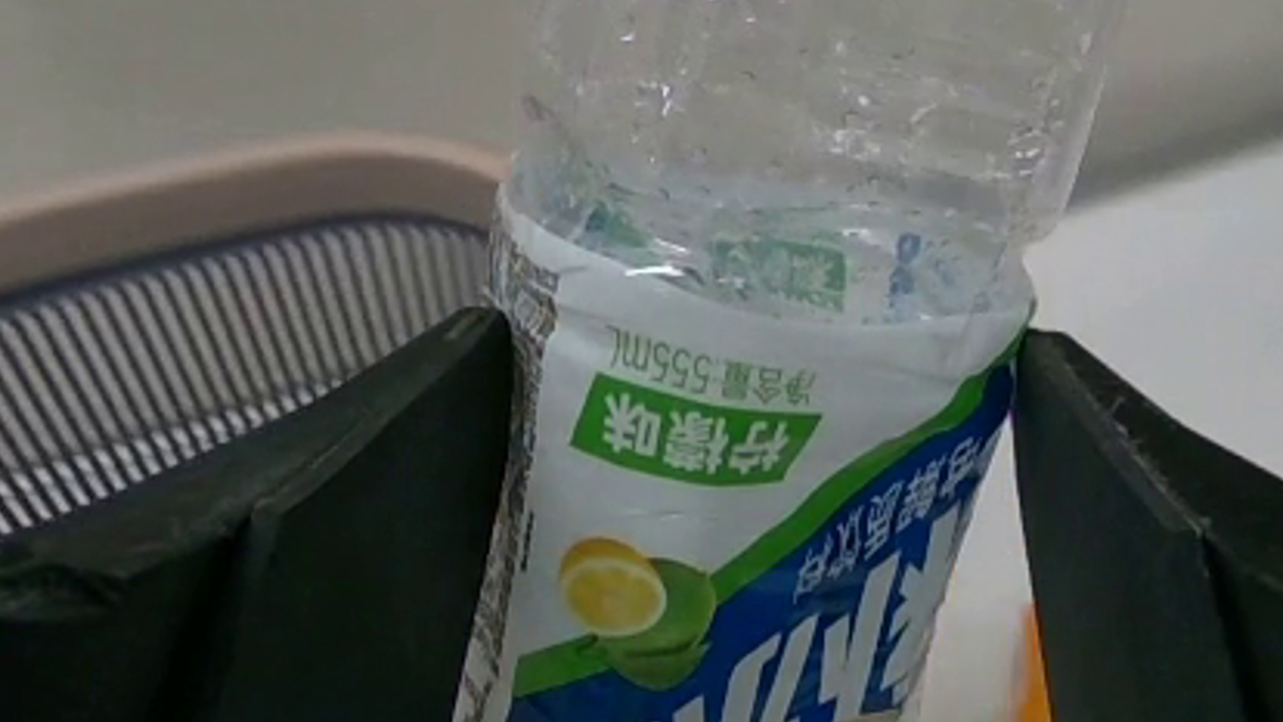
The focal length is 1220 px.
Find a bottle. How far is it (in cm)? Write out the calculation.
Location: (847, 268)
Opposite edges: (497, 219), (1010, 351)
Size in pixels = sqrt((1010 - 497)**2 + (351 - 219)**2) = 530 px
True size ~ 6.0 cm
Depth = focal length * true size / size in pixels = 1220 * 6.0 / 530 = 13.8 cm
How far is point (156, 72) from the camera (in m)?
0.51
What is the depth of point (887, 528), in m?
0.14
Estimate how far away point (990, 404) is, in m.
0.14
